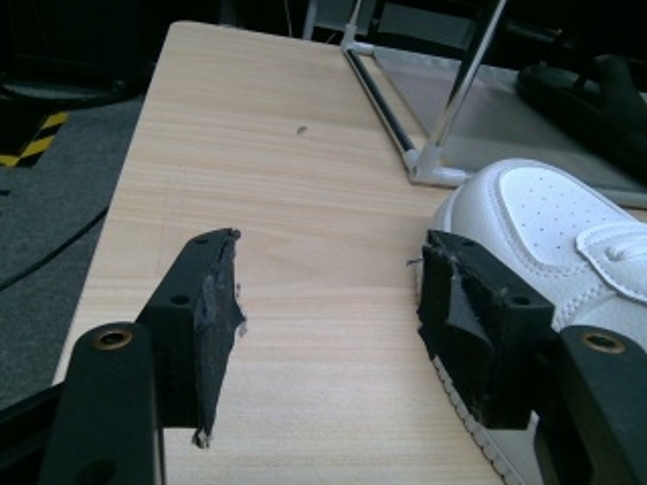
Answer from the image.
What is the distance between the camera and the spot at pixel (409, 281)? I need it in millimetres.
224
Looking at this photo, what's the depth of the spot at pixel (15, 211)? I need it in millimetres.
1039
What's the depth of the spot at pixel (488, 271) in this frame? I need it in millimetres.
86
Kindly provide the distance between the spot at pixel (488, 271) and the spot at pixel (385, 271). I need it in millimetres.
140
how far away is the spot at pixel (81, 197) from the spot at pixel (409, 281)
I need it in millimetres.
1150
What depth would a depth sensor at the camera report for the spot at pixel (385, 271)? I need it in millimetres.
226
